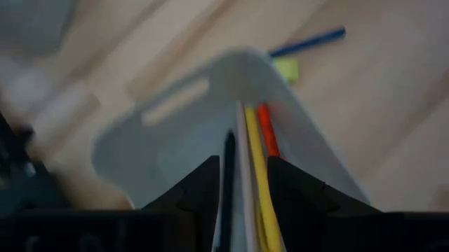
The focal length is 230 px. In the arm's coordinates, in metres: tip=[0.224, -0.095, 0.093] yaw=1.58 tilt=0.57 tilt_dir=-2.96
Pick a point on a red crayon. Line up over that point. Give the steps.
Red crayon: at (265, 133)
Going straight down, the gripper lands at: (249, 172)
Gap right in the picture ≈ 0.014 m
Gap up in the picture ≈ 0.034 m
Picture right, in the arm's axes = (cos(yaw), sin(yaw)) = (cos(1.58), sin(1.58)) = (-0.009, 1.000)
Picture up, in the arm's axes = (-sin(yaw), cos(yaw)) = (-1.000, -0.009)
Move = gap right * picture right + gap up * picture up = 0.014 * (-0.009, 1.000) + 0.034 * (-1.000, -0.009) = (-0.034, 0.014) m
Target = tip + move = (0.224, -0.095) + (-0.034, 0.014) = (0.190, -0.081) m
Distance to move = sqrt((-0.034)^2 + 0.014^2) = 0.037 m
Lined up before moving (within 0.02 m)? 0.037 >= 0.02, so no
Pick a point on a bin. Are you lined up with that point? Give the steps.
Bin: at (168, 133)
Going straight down, the gripper lands at: (249, 172)
Gap right in the picture ≈ -0.073 m
Gap up in the picture ≈ 0.035 m
Picture right, in the arm's axes = (cos(yaw), sin(yaw)) = (cos(1.58), sin(1.58)) = (-0.009, 1.000)
Picture up, in the arm's axes = (-sin(yaw), cos(yaw)) = (-1.000, -0.009)
Move = gap right * picture right + gap up * picture up = -0.073 * (-0.009, 1.000) + 0.035 * (-1.000, -0.009) = (-0.034, -0.073) m
Target = tip + move = (0.224, -0.095) + (-0.034, -0.073) = (0.190, -0.168) m
Distance to move = sqrt((-0.034)^2 + (-0.073)^2) = 0.081 m
Lined up (within 0.02 m)? 0.081 >= 0.02, so no
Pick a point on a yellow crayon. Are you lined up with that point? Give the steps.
Yellow crayon: at (262, 174)
Going straight down, the gripper lands at: (249, 172)
Gap right in the picture ≈ 0.010 m
Gap up in the picture ≈ -0.002 m
Picture right, in the arm's axes = (cos(yaw), sin(yaw)) = (cos(1.58), sin(1.58)) = (-0.009, 1.000)
Picture up, in the arm's axes = (-sin(yaw), cos(yaw)) = (-1.000, -0.009)
Move = gap right * picture right + gap up * picture up = 0.010 * (-0.009, 1.000) + (-0.002) * (-1.000, -0.009) = (0.002, 0.010) m
Target = tip + move = (0.224, -0.095) + (0.002, 0.010) = (0.226, -0.085) m
Distance to move = sqrt(0.002^2 + 0.010^2) = 0.010 m
Lined up (within 0.02 m)? 0.010 < 0.02, so yes
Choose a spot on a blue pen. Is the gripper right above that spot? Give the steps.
Blue pen: at (308, 42)
Going straight down, the gripper lands at: (249, 172)
Gap right in the picture ≈ 0.060 m
Gap up in the picture ≈ 0.124 m
Picture right, in the arm's axes = (cos(yaw), sin(yaw)) = (cos(1.58), sin(1.58)) = (-0.009, 1.000)
Picture up, in the arm's axes = (-sin(yaw), cos(yaw)) = (-1.000, -0.009)
Move = gap right * picture right + gap up * picture up = 0.060 * (-0.009, 1.000) + 0.124 * (-1.000, -0.009) = (-0.125, 0.059) m
Target = tip + move = (0.224, -0.095) + (-0.125, 0.059) = (0.099, -0.036) m
Distance to move = sqrt((-0.125)^2 + 0.059^2) = 0.138 m
Lined up (within 0.02 m)? 0.138 >= 0.02, so no
